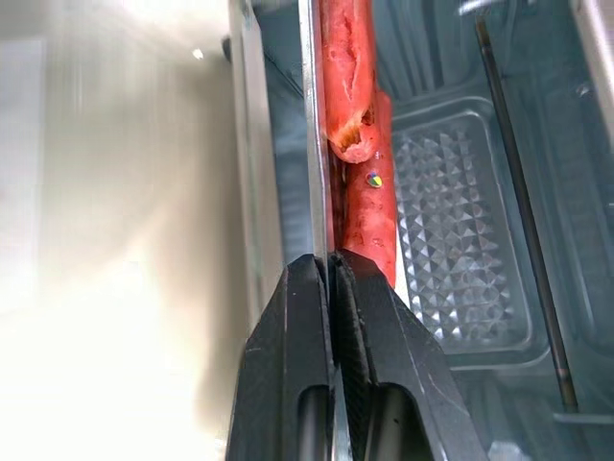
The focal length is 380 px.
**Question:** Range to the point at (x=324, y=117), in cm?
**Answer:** Approx. 10 cm

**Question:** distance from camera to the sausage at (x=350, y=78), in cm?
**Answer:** Approx. 10 cm

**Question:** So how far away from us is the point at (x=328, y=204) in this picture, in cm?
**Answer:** Approx. 10 cm

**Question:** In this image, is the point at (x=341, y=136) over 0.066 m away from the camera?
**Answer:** Yes

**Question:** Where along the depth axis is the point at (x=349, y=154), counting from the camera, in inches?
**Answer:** Approx. 4 in

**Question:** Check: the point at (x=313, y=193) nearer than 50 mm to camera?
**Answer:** No

